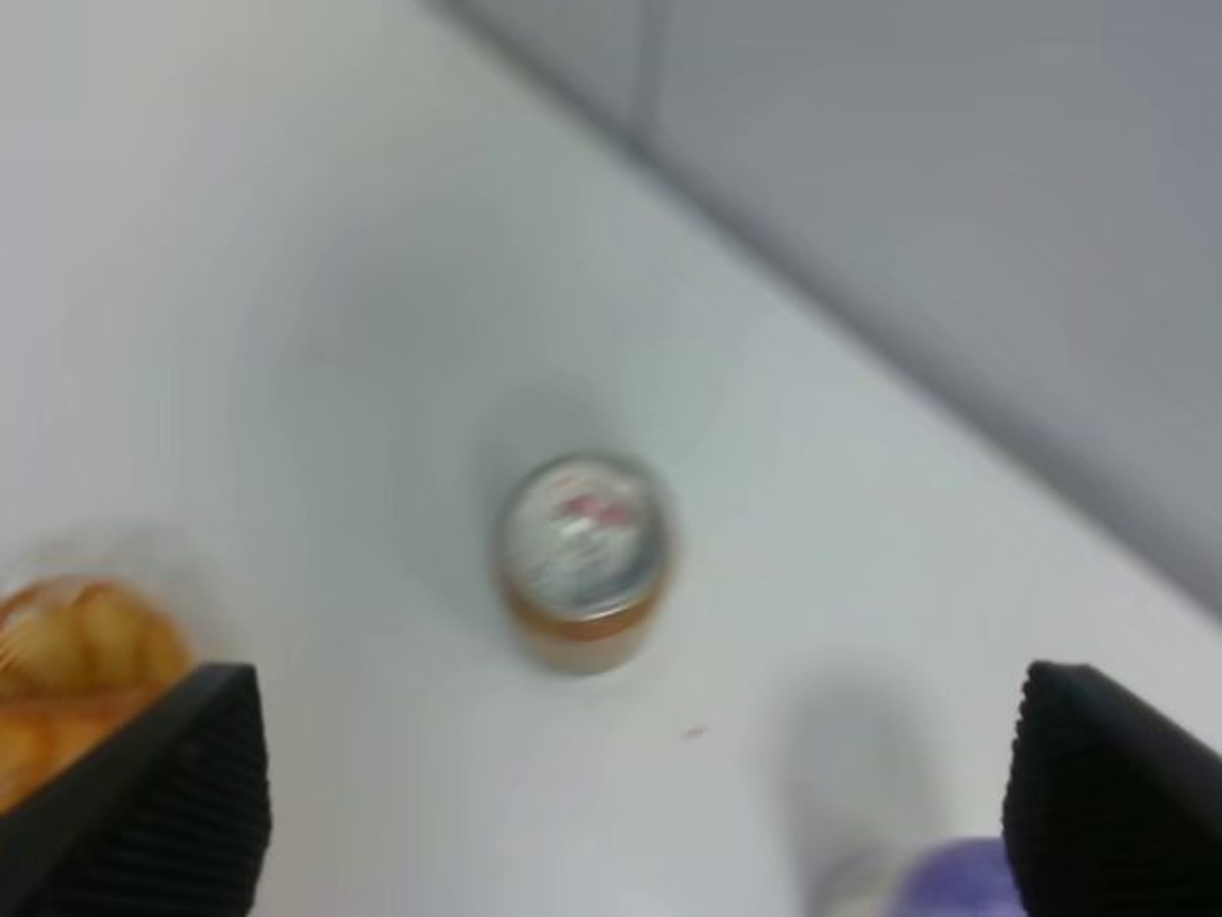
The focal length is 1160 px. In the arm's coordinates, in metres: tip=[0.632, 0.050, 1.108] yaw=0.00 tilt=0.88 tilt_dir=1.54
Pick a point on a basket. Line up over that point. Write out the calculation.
Basket: pixel (67, 669)
Where the gripper would land: below the picture
Offset right in the picture ≈ -0.182 m
Offset up in the picture ≈ 0.109 m
Picture right, in the arm's axes = (cos(yaw), sin(yaw)) = (cos(0.00), sin(0.00)) = (1.000, 0.000)
Picture up, in the arm's axes = (-sin(yaw), cos(yaw)) = (0.000, 1.000)
Move = offset right · picture right + offset up · picture up = -0.182 · (1.000, 0.000) + 0.109 · (0.000, 1.000) = (-0.182, 0.109) m
Target = tip + move = (0.632, 0.050) + (-0.182, 0.109) = (0.450, 0.159) m
Length of the move = √((-0.182)² + 0.109²) = 0.212 m
Lined up before the move (within 0.02 m)? 0.212 ≥ 0.02, so no
